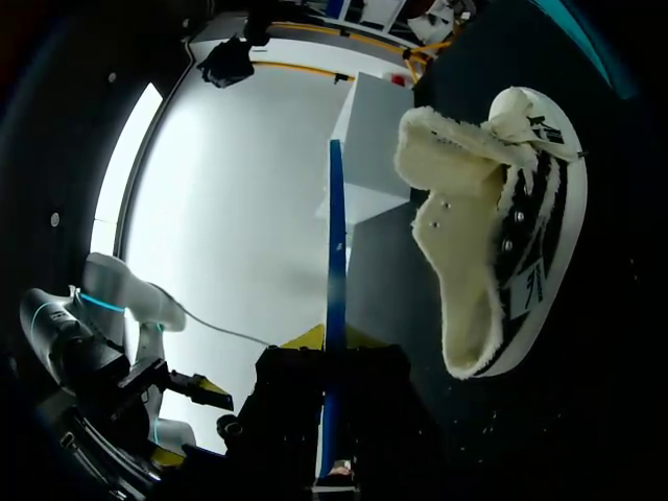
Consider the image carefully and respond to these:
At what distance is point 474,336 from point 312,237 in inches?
57.80

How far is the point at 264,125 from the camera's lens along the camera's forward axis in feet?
4.917

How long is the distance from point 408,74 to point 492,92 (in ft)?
6.954

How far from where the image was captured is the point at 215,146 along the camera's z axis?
143.4cm

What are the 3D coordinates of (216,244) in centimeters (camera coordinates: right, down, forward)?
(-86.8, -2.4, 145.2)

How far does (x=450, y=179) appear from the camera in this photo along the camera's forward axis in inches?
5.59

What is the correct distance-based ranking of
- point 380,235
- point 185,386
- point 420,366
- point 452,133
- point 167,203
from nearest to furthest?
1. point 452,133
2. point 185,386
3. point 420,366
4. point 380,235
5. point 167,203

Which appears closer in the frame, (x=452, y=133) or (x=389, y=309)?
(x=452, y=133)

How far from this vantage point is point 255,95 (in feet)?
4.840

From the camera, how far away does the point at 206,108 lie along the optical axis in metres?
1.402

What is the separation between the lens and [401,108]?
0.395 metres

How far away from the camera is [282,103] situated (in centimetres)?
151.7

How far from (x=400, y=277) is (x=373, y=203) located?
0.561ft

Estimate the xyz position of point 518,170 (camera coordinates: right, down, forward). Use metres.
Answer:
(0.099, -0.042, 0.083)

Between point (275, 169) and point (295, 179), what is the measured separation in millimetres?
176

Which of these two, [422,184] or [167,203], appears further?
[167,203]

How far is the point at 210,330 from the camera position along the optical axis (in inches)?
56.00

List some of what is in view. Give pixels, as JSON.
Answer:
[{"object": "insole", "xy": [335, 272]}]
